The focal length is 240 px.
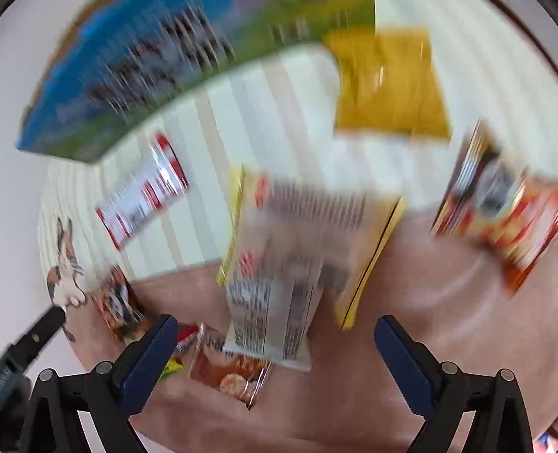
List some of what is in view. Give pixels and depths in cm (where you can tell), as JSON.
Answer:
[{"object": "brown biscuit packet", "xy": [230, 376], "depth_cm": 20.9}, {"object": "yellow-edged packet", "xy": [296, 263]}, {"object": "orange-red packet", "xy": [510, 225]}, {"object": "yellow packet", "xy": [390, 85], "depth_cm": 13.5}]

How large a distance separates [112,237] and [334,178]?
0.267 m

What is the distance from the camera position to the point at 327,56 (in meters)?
0.156

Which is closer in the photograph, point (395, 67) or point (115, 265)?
point (395, 67)

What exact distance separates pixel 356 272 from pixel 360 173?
0.069 m

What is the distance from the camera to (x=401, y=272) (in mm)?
155

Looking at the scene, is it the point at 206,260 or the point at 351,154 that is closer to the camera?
the point at 351,154

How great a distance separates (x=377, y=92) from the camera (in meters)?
0.140

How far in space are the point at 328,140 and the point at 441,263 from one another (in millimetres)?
120

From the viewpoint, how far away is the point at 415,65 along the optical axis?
0.125 m

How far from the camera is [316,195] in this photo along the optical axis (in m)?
0.169

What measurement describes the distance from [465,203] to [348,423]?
8.48 inches

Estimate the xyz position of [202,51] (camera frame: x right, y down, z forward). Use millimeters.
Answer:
(-55, -131, 135)

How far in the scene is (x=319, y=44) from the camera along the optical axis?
147mm

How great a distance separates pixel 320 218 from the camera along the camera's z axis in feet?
0.552

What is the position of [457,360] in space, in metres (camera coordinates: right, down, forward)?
(0.148, 0.105, 0.132)

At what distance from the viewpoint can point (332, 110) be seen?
15.9 cm

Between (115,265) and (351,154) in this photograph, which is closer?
(351,154)
